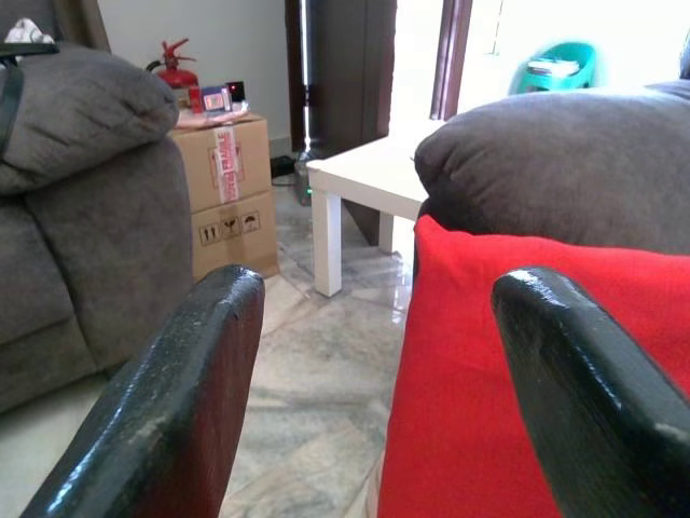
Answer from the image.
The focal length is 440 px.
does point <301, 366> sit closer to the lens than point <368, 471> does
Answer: no
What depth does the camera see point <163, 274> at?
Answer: approx. 29.5 in
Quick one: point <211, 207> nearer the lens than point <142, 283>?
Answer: no
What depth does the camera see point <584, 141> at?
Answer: approx. 15.1 in
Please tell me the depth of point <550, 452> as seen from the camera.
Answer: approx. 3.0 in
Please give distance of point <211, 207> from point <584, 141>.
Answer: approx. 30.1 in
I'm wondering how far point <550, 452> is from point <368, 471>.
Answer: approx. 26.7 in
